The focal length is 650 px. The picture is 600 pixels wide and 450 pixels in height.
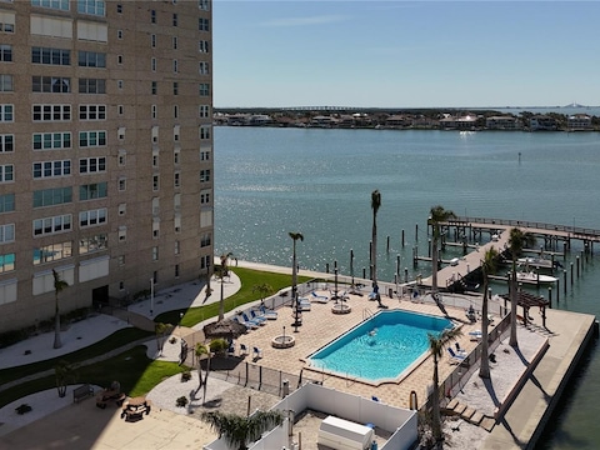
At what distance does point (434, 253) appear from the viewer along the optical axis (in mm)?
62722

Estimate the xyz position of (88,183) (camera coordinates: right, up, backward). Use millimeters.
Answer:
(-17716, 3508, -55325)

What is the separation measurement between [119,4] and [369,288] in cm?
3474

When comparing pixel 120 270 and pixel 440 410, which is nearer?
pixel 440 410

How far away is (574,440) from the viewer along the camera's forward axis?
39.1m

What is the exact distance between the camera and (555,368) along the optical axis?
148 feet

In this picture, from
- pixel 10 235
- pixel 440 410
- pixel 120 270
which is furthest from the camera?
pixel 120 270

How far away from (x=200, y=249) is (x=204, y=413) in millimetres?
32317

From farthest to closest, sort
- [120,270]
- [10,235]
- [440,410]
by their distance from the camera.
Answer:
[120,270] > [10,235] > [440,410]

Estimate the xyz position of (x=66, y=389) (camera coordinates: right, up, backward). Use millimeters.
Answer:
(-14545, -10282, -41350)

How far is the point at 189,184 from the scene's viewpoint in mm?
66330

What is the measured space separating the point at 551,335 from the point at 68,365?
36470mm

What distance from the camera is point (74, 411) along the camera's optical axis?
38.2 m

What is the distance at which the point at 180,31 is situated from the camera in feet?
207

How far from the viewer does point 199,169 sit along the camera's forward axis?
221 ft

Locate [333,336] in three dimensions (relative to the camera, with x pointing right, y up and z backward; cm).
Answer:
(260, -873, -5043)

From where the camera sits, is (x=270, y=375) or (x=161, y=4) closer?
(x=270, y=375)

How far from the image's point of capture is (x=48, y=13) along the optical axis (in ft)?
166

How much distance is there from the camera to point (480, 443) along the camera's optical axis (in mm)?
34860

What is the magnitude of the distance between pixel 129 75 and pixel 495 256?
117ft

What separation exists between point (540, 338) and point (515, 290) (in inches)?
226

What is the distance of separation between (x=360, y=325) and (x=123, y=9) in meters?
34.1

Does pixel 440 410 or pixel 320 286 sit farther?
pixel 320 286
